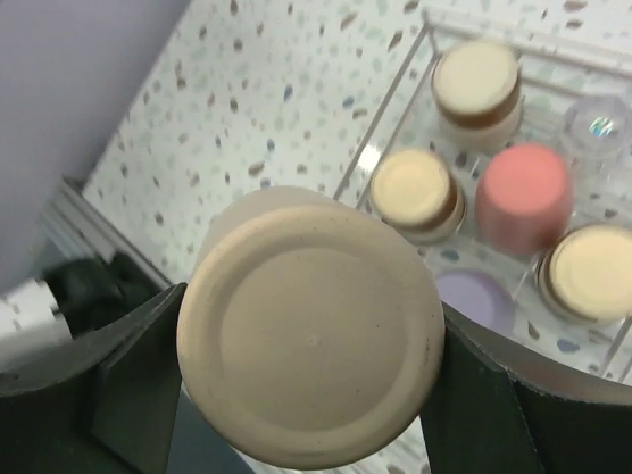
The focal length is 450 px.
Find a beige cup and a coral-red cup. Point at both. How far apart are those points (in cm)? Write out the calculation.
Beige cup: pixel (312, 327), depth ≈ 10.6 cm
Coral-red cup: pixel (524, 196), depth ≈ 30.8 cm
Offset across the image ≈ 16.0 cm
Depth offset = 30.8 - 10.6 = 20.2 cm
Distance = sqrt(offset across the image^2 + depth offset^2) = sqrt(16.0^2 + 20.2^2) = 25.8 cm
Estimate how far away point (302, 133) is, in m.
0.570
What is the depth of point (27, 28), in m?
0.590
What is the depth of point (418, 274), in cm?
10.6
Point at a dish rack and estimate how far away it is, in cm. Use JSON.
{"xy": [562, 71], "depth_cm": 45.0}
